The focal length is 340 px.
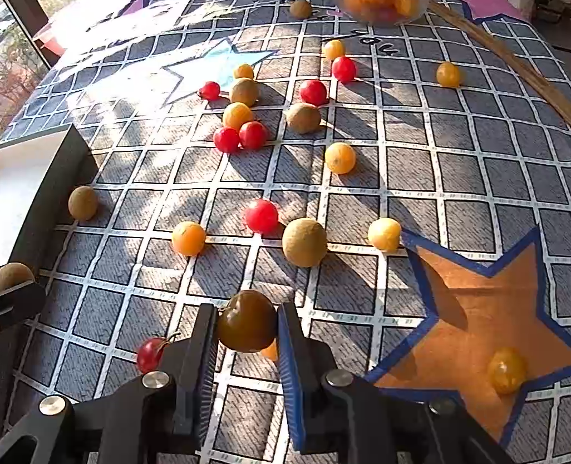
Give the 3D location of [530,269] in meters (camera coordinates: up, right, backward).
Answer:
(-0.024, 0.156, -0.175)

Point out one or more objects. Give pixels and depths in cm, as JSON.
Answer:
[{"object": "checked cloth", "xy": [476, 183], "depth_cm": 21.2}, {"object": "dark tomato", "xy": [247, 320], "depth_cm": 10.8}]

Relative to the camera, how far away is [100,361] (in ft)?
0.60

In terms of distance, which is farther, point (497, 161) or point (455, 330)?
point (497, 161)

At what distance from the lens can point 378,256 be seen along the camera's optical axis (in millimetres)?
197

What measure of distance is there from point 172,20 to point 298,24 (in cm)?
20.9

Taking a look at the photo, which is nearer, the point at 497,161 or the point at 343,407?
the point at 343,407

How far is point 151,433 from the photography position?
0.06 metres

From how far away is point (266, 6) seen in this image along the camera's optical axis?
1.236 feet

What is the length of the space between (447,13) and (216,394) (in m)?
0.47

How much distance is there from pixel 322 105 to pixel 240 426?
23.9cm

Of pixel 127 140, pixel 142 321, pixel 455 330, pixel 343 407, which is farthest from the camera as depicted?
pixel 127 140

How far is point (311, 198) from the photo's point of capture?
0.731 ft

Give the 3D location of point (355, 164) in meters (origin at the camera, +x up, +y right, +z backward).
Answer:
(0.046, 0.049, -0.230)

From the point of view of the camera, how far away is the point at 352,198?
0.723ft

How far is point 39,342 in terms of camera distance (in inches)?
7.52

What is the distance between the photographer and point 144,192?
0.813 ft

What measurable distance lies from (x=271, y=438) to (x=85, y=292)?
158 mm
